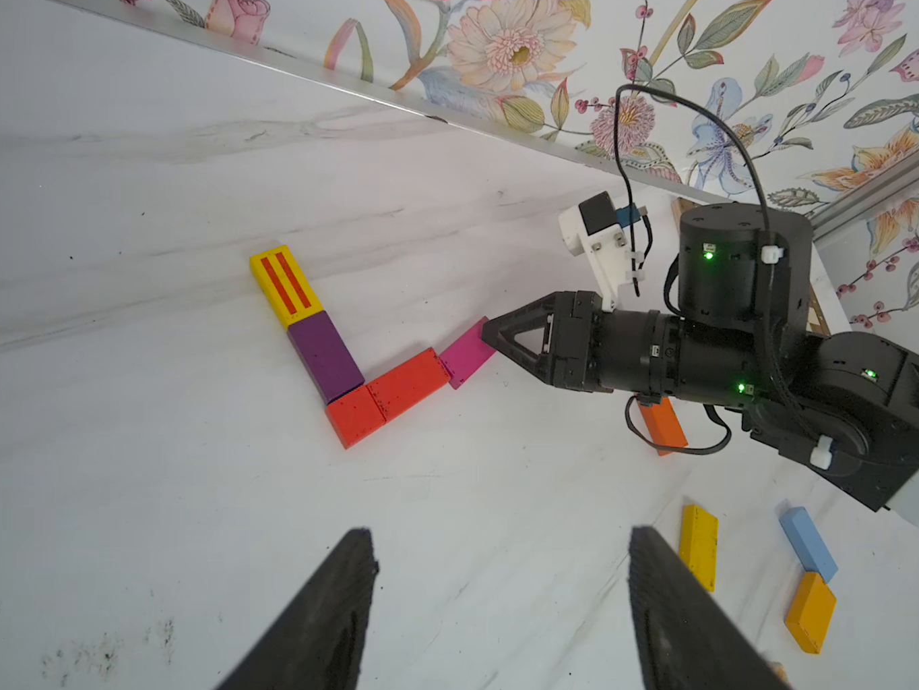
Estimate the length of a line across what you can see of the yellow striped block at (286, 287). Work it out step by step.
Actual span ≈ 5.6 cm
Opposite edges: (265, 252), (304, 318)
Apparent span = √((304 − 265)² + (318 − 252)²) = 77 px
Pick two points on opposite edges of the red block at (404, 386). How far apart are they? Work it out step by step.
Actual span ≈ 5.6 cm
Opposite edges: (377, 403), (442, 365)
Apparent span = √((442 − 377)² + (403 − 365)²) = 75 px
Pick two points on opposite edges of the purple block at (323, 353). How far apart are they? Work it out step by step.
Actual span ≈ 5.9 cm
Opposite edges: (305, 319), (346, 393)
Apparent span = √((346 − 305)² + (393 − 319)²) = 85 px
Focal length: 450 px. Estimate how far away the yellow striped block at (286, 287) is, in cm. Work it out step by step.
Distance = focal length × actual span / apparent span = 450 × 5.6 / 77 = 32.7 cm
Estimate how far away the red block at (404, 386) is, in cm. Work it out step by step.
Distance = focal length × actual span / apparent span = 450 × 5.6 / 75 = 33.6 cm
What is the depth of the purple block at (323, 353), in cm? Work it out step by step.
Distance = focal length × actual span / apparent span = 450 × 5.9 / 85 = 31.2 cm
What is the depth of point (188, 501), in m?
0.269
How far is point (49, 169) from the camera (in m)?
0.312
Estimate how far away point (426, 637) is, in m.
0.292
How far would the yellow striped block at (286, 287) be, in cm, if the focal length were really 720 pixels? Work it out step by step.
Distance = focal length × actual span / apparent span = 720 × 5.6 / 77 = 52.4 cm
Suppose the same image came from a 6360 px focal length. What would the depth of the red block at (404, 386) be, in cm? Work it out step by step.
Distance = focal length × actual span / apparent span = 6360 × 5.6 / 75 = 474.9 cm
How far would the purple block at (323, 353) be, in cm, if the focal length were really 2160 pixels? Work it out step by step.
Distance = focal length × actual span / apparent span = 2160 × 5.9 / 85 = 149.9 cm
